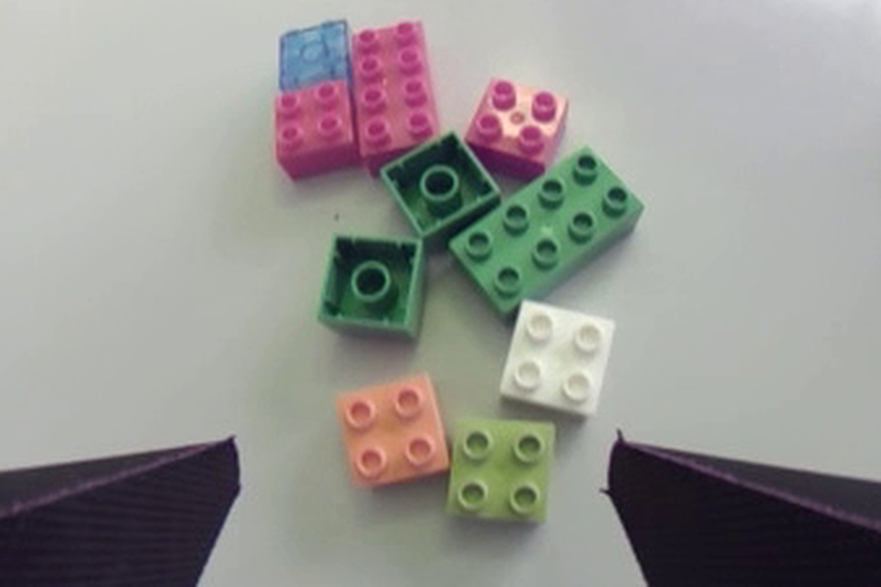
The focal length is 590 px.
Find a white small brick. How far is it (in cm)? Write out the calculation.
Pixel: (559, 358)
Endpoints: (508, 347), (605, 370)
Span in pixels = sqrt((605 - 508)**2 + (370 - 347)**2) = 100 px
Actual span ~ 3.2 cm
Depth = focal length * actual span / span in pixels = 590 * 3.2 / 100 = 18.9 cm
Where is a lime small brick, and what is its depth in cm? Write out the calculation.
Pixel: (504, 470)
Endpoints: (453, 466), (549, 472)
Span in pixels = sqrt((549 - 453)**2 + (472 - 466)**2) = 96 px
Actual span ~ 3.0 cm
Depth = focal length * actual span / span in pixels = 590 * 3.0 / 96 = 18.4 cm
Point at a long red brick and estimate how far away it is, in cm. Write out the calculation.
Pixel: (389, 90)
Endpoints: (353, 100), (431, 88)
Span in pixels = sqrt((431 - 353)**2 + (100 - 88)**2) = 79 px
Actual span ~ 3.0 cm
Depth = focal length * actual span / span in pixels = 590 * 3.0 / 79 = 22.4 cm
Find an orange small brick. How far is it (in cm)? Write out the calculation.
Pixel: (389, 431)
Endpoints: (381, 384), (405, 480)
Span in pixels = sqrt((405 - 381)**2 + (480 - 384)**2) = 99 px
Actual span ~ 3.2 cm
Depth = focal length * actual span / span in pixels = 590 * 3.2 / 99 = 19.1 cm
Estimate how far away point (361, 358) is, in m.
0.213
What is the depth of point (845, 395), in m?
0.179
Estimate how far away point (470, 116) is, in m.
0.234
